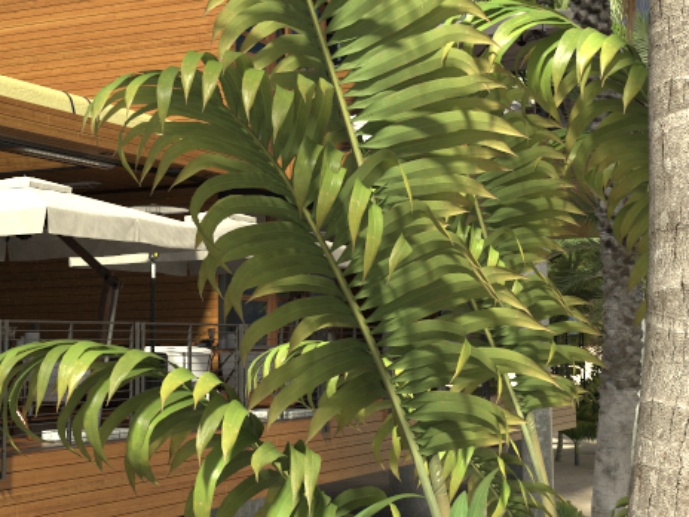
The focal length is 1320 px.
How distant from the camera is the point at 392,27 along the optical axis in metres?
3.75

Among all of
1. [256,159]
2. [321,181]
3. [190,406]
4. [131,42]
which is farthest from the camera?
[131,42]

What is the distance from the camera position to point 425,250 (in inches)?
143

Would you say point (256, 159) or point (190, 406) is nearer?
point (256, 159)

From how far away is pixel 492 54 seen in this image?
3.70 m

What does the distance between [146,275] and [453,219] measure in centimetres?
1273

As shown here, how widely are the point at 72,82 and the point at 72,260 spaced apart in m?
5.41

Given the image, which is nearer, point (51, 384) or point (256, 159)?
point (256, 159)

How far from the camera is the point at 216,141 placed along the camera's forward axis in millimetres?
3675

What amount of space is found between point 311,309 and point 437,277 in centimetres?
44

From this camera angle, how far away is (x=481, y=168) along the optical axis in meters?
3.95

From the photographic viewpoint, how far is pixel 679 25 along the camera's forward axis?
2446 mm

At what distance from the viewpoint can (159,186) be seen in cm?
1803

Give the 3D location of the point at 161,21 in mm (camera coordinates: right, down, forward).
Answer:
(-2564, -3315, 18324)

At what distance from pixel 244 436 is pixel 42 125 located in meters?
10.6

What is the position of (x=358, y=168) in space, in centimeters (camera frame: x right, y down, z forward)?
(4, -24, 356)

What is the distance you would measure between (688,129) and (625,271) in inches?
398

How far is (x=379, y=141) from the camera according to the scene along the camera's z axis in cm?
380

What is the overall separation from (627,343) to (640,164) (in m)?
8.02

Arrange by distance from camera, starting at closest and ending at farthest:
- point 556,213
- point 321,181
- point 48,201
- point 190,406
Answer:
point 321,181 → point 190,406 → point 556,213 → point 48,201

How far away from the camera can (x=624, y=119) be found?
421cm

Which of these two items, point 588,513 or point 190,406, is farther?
point 588,513

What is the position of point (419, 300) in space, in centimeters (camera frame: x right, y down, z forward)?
(21, 12, 373)
